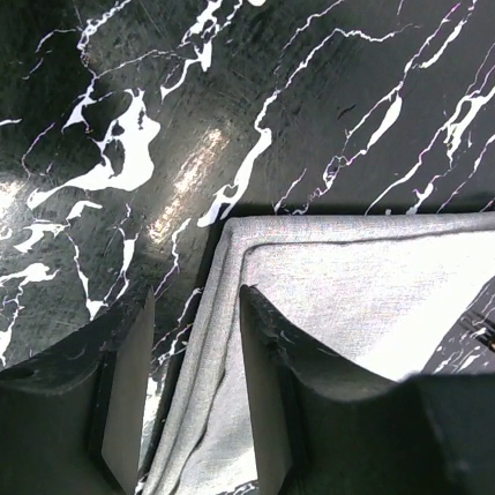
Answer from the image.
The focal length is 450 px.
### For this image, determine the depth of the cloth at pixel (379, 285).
283 mm

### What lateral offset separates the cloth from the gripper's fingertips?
111 mm to the right

